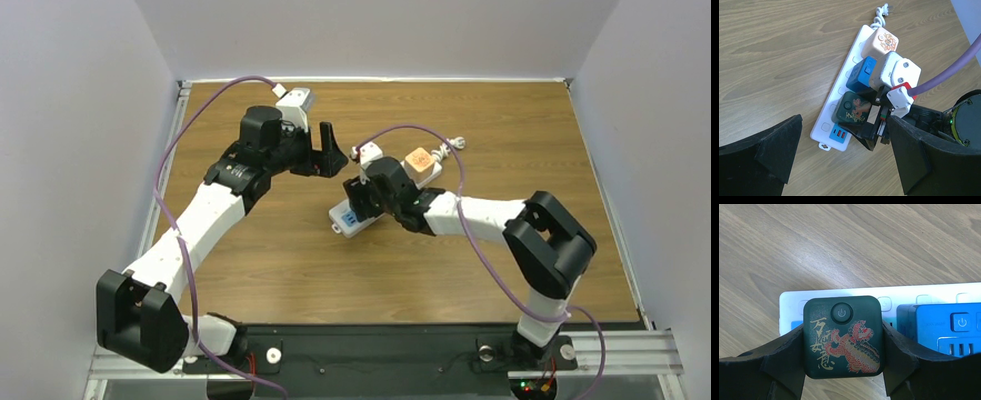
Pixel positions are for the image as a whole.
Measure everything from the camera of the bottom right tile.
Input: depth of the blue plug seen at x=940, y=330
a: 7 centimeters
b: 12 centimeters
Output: b
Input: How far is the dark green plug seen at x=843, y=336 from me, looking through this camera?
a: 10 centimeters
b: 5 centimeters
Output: a
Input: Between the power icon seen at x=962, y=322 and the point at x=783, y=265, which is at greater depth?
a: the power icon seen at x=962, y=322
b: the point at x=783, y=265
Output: b
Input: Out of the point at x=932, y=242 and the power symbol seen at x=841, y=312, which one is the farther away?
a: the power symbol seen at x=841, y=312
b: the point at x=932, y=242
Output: b
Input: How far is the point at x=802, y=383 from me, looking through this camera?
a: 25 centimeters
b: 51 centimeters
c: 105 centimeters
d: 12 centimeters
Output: d
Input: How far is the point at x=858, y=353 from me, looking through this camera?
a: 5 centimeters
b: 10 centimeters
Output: b
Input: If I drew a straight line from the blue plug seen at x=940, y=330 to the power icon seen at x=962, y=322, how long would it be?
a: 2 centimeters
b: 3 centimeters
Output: a
